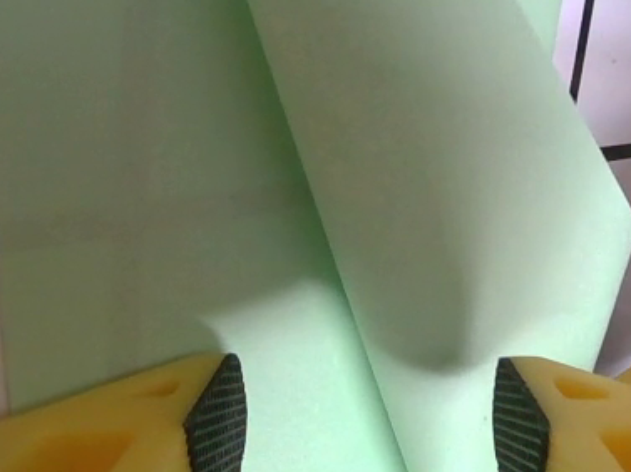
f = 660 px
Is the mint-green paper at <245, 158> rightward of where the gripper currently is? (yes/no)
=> no
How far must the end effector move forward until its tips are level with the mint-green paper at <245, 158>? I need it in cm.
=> The along-axis distance from the fingertips to the mint-green paper at <245, 158> works out to 1 centimeter.
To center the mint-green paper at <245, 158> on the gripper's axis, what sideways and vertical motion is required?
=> The in-plane displacement from the gripper axis to the mint-green paper at <245, 158> amounts to 1.7 cm left and 3.1 cm up.
